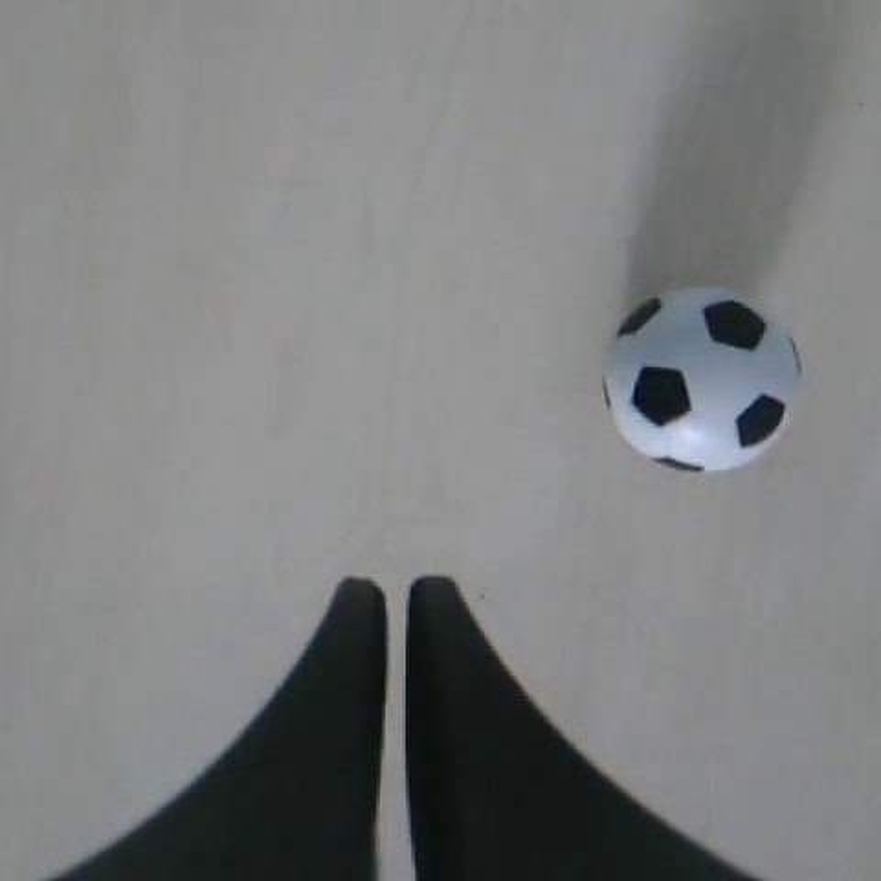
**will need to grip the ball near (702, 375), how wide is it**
That'd be about 3.4 centimeters.

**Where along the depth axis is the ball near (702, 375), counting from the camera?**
It's roughly 15.8 centimeters from the lens.

